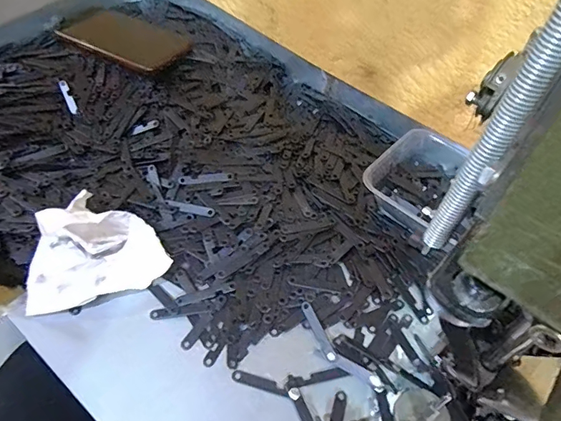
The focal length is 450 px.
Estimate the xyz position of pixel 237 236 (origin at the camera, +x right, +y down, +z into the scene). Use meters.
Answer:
(-0.038, 0.023, 0.406)

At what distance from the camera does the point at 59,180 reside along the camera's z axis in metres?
0.44

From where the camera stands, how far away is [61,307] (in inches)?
14.39

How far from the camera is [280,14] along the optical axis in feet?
5.32

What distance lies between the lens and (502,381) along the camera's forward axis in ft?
0.77

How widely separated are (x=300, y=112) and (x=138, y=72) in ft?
0.63

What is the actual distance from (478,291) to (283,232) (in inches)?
9.94

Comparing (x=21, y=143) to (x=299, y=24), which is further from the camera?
(x=299, y=24)

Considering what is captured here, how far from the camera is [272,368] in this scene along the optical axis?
13.80 inches

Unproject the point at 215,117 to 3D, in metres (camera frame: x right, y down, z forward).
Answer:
(-0.070, -0.099, 0.485)

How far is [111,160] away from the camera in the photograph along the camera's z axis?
18.03 inches

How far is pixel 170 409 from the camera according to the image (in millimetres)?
332

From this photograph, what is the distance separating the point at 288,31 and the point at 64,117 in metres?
1.30

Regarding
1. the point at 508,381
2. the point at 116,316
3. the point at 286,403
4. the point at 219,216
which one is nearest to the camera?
the point at 508,381

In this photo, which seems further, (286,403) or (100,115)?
(100,115)

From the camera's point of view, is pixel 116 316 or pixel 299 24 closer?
pixel 116 316

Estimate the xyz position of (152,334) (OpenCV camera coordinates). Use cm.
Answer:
(-10.2, 9.8, 36.2)

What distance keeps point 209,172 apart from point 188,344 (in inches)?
6.46

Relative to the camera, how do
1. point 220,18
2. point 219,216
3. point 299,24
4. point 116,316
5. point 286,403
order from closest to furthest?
point 286,403
point 116,316
point 219,216
point 220,18
point 299,24

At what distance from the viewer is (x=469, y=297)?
6.81 inches

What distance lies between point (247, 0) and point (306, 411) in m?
1.68

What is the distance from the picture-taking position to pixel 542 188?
0.11 meters

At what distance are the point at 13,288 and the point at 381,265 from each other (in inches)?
12.34
